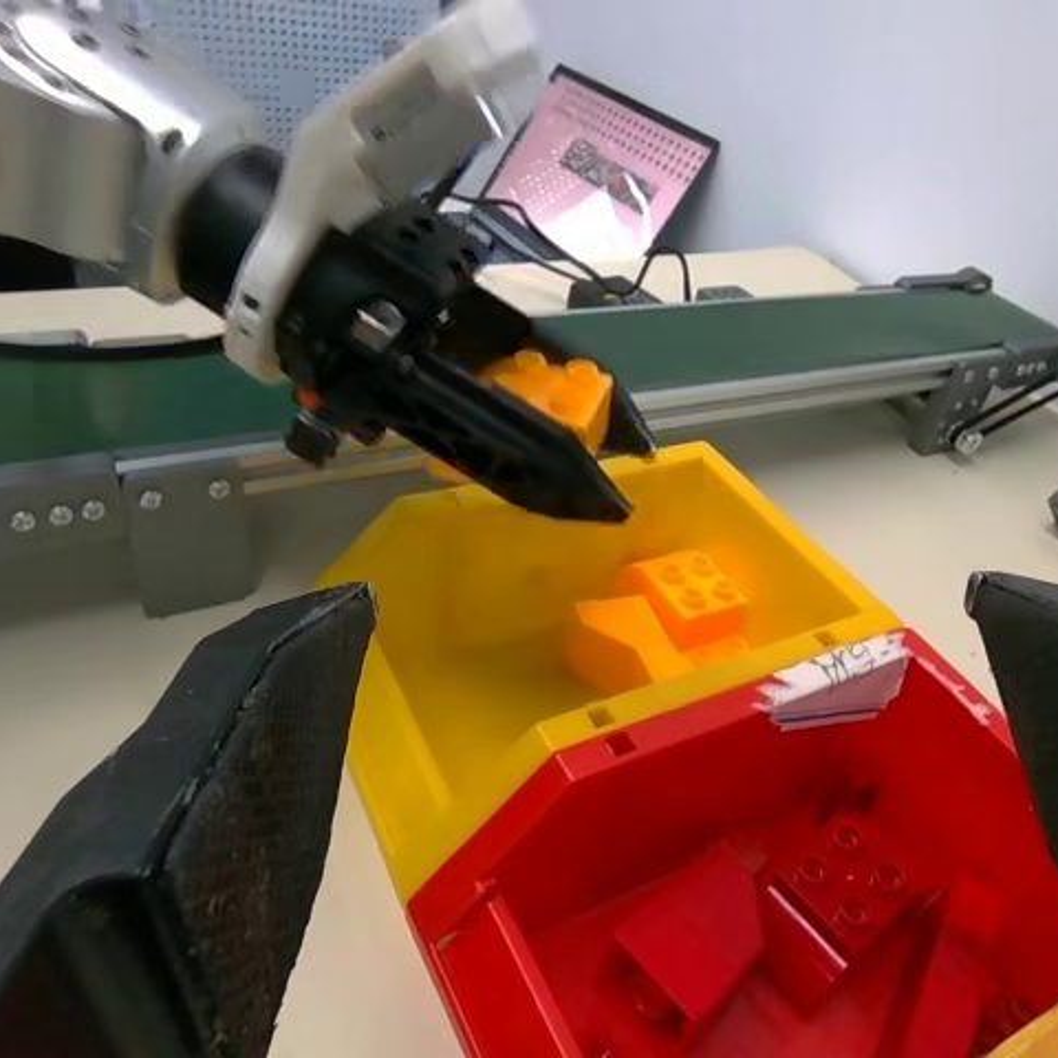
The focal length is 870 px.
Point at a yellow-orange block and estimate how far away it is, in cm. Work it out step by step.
Position in the image: (620, 649)
Endpoints: (566, 657), (661, 630)
Size in the image = √((661 - 566)² + (657 - 630)²) = 99 px
Real size ≈ 3.9 cm
Depth = focal length × real size / size in the image = 870 × 3.9 / 99 = 34.3 cm
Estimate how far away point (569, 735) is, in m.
0.219
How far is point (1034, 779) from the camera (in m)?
0.088
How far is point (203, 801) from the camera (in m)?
0.061
